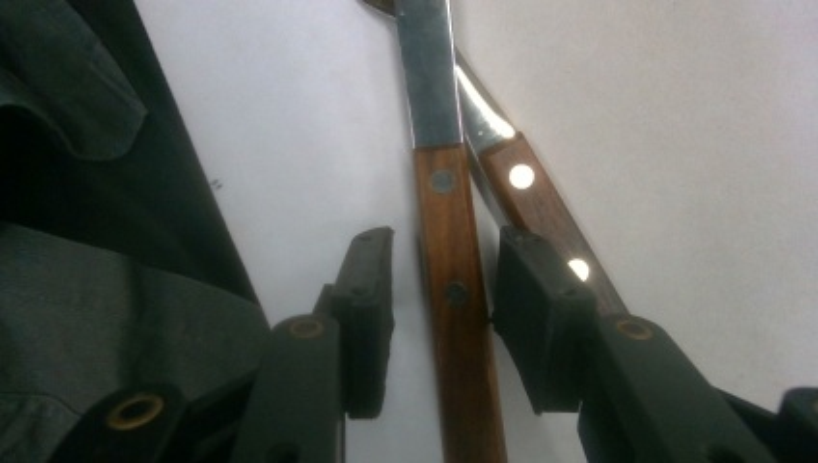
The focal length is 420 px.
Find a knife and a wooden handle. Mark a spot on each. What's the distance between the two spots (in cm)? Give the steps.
Knife: at (533, 205), depth ≈ 10.4 cm
Wooden handle: at (463, 355), depth ≈ 10.3 cm
Offset across the image ≈ 4.1 cm
Depth offset = 10.4 - 10.3 = 0.1 cm
Distance = √(offset across the image² + depth offset²) = √(4.1² + 0.1²) = 4.1 cm
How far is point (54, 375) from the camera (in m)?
0.160
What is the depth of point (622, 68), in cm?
11.3
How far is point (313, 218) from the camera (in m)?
0.116
